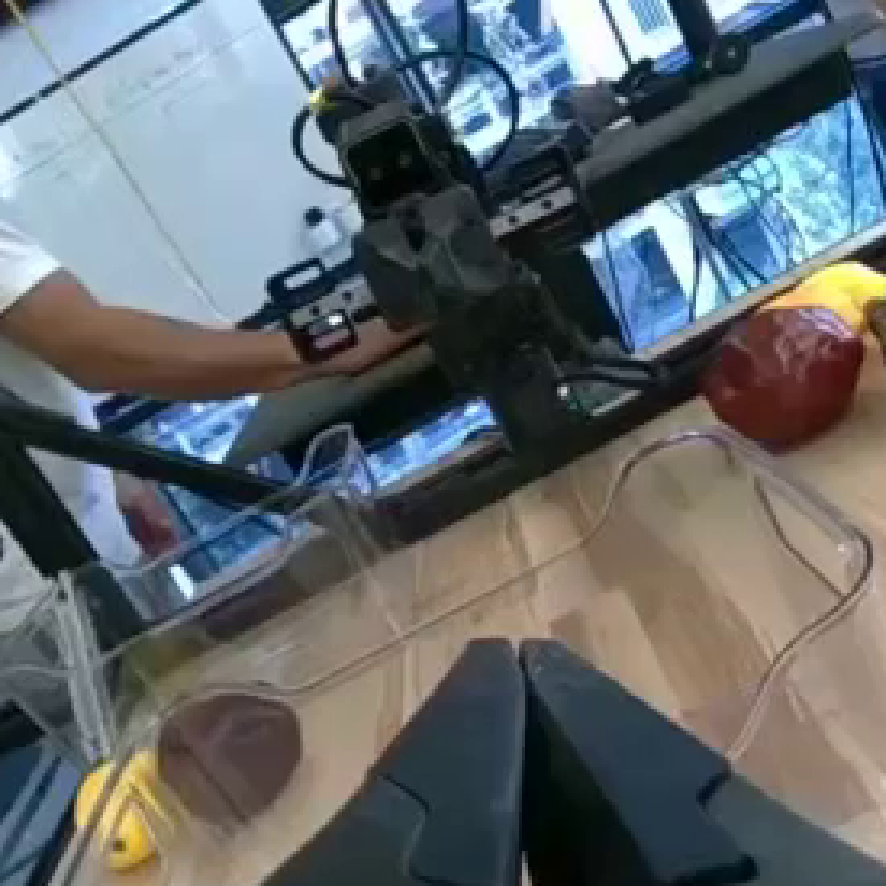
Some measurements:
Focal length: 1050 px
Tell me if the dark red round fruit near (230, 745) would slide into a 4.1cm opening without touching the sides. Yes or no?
no
